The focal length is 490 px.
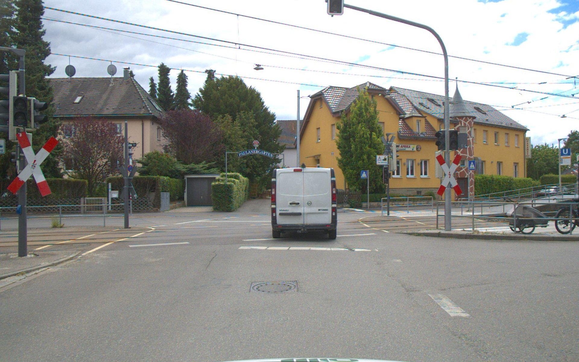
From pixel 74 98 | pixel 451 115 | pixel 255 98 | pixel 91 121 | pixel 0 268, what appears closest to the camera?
pixel 0 268

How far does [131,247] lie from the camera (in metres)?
11.8

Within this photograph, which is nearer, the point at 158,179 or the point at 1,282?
the point at 1,282

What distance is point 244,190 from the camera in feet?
137

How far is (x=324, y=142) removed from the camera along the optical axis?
45694 millimetres

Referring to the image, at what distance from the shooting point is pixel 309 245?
12505mm

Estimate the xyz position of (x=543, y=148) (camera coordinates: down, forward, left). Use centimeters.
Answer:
(-393, 6765, -3458)

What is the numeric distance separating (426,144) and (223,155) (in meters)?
19.1

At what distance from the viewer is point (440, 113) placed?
49029mm

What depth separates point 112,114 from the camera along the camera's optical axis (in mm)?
43028

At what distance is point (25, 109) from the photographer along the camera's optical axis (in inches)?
1102

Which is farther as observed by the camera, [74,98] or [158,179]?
[74,98]

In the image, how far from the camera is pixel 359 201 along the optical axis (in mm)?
40201

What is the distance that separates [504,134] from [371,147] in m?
23.9

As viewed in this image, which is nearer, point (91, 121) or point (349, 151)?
point (91, 121)

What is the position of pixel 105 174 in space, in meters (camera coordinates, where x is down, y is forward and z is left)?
(-0.25, 35.70, 13.80)

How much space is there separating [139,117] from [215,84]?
1396 cm

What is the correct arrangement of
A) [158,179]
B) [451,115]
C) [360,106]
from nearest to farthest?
[158,179] < [360,106] < [451,115]

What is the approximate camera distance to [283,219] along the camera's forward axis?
13008 millimetres

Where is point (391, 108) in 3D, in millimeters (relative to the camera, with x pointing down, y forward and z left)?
(-5998, 43869, -8800)

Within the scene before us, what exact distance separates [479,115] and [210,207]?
35799mm

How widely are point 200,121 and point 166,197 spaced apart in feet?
35.4

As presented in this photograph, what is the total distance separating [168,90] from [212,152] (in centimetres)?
2932
